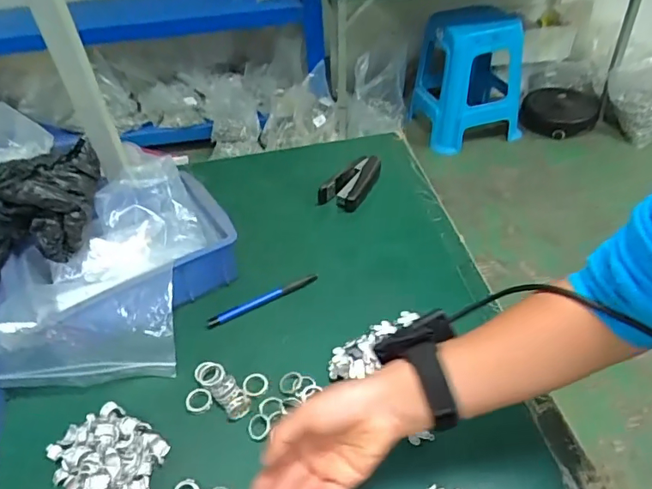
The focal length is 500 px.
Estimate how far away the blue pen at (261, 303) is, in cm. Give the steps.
Opposite edges: (207, 325), (317, 276)
Real size across the view: about 14.6 cm
Size in the image = sqrt((317 - 207)^2 + (325 - 276)^2) = 120 px
Distance from the camera = focal length * real size / size in the image = 500 * 14.6 / 120 = 60.8 cm
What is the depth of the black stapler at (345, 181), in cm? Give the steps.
Opposite edges: (319, 205), (380, 159)
Real size across the view: about 11.3 cm
Size in the image = sqrt((380 - 319)^2 + (205 - 159)^2) = 76 px
Distance from the camera = focal length * real size / size in the image = 500 * 11.3 / 76 = 74.3 cm
